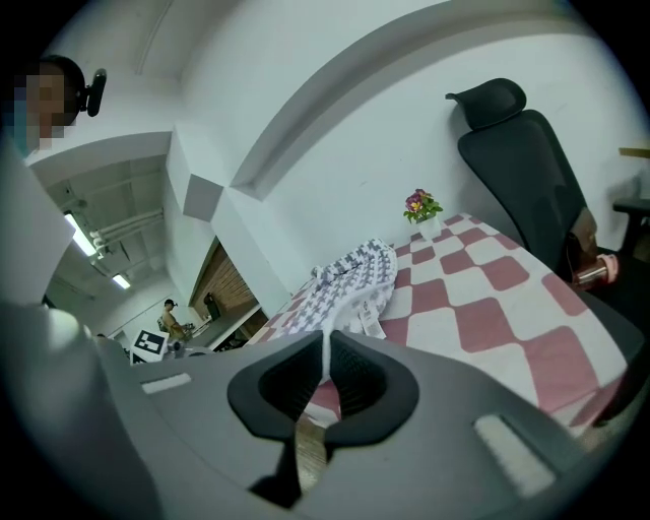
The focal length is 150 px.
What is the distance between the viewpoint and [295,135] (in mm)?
636

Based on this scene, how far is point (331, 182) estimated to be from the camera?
2.200 feet

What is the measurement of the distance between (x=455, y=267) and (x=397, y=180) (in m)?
0.440

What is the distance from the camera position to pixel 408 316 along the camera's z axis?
0.235 m

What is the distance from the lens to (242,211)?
795 mm

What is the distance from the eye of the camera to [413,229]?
0.592m

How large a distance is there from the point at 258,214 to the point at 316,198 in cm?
38.7

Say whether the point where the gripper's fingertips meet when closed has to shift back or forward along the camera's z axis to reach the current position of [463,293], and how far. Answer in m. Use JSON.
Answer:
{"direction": "forward", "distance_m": 0.089}

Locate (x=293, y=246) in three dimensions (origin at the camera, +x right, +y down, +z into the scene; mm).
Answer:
(-209, -70, 936)

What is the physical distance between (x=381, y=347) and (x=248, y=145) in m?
0.875

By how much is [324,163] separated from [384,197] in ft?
1.041

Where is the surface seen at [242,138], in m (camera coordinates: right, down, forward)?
(-0.413, -0.583, 0.581)

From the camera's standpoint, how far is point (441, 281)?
0.253m

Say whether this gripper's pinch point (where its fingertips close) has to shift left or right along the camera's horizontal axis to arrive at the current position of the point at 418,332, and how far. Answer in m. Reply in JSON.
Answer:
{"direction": "right", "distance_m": 0.145}

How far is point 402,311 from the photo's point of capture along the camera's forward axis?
25.5 cm

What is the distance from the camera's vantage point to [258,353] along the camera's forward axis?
71mm

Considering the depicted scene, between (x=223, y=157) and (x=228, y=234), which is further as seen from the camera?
(x=228, y=234)

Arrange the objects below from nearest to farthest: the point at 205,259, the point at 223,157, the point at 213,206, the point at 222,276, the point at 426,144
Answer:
the point at 426,144 → the point at 223,157 → the point at 213,206 → the point at 205,259 → the point at 222,276

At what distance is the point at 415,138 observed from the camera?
0.446 meters

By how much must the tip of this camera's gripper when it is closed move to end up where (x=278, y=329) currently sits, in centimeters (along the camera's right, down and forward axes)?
(-15.9, 19.8, 38.4)

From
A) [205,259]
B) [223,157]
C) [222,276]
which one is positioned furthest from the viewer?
[222,276]

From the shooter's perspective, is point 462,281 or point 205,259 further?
point 205,259

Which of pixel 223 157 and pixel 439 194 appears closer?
pixel 439 194

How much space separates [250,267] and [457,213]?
1.135 meters

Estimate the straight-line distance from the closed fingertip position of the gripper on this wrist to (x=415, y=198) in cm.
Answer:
46.5

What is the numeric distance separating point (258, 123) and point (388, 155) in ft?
1.904

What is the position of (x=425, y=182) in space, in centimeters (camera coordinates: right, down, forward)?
(38.4, -29.3, 50.1)
